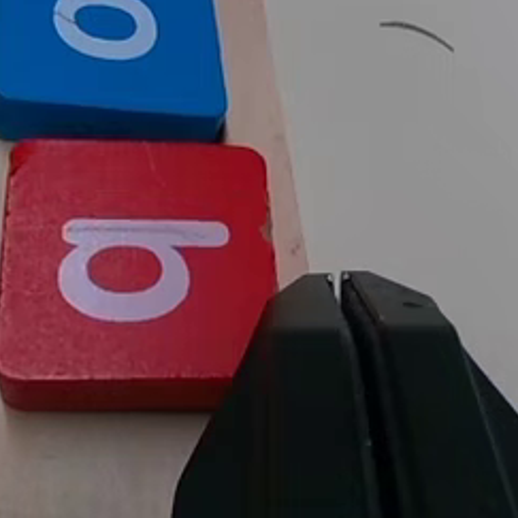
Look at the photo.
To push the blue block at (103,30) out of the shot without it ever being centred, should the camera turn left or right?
right

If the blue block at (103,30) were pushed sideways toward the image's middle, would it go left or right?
right

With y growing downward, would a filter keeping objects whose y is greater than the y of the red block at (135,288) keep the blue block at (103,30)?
no

